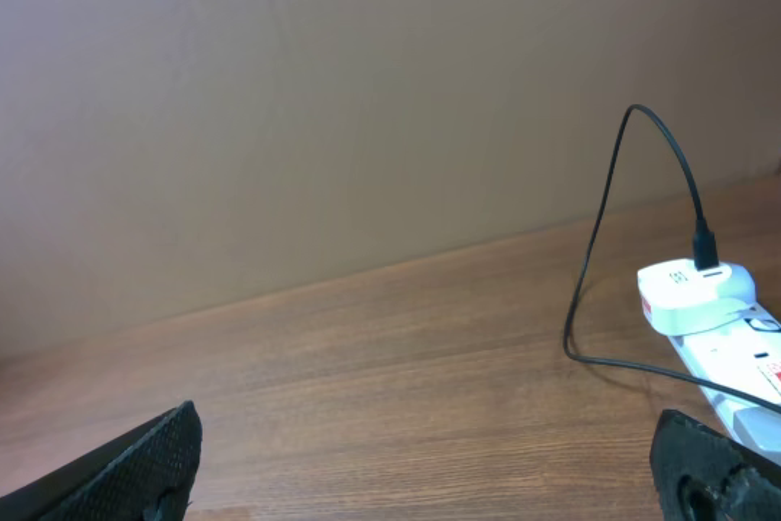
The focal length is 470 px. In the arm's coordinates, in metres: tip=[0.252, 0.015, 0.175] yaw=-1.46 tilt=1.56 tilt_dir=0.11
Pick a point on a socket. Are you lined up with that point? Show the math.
Socket: pixel (757, 363)
Spot straight below the gripper: below the image
Error right in the image ≈ 0.159 m
Error up in the image ≈ 0.159 m
Image right, in the arm's axes = (cos(yaw), sin(yaw)) = (cos(-1.46), sin(-1.46)) = (0.111, -0.994)
Image up, in the arm's axes = (-sin(yaw), cos(yaw)) = (0.994, 0.111)
Move = error right · image right + error up · image up = 0.159 · (0.111, -0.994) + 0.159 · (0.994, 0.111) = (0.176, -0.140) m
New position = tip + move = (0.252, 0.015) + (0.176, -0.140) = (0.428, -0.125) m
Length of the move = √(0.176² + (-0.140)²) = 0.225 m
Lined up (within 0.02 m)? 0.225 ≥ 0.02, so no
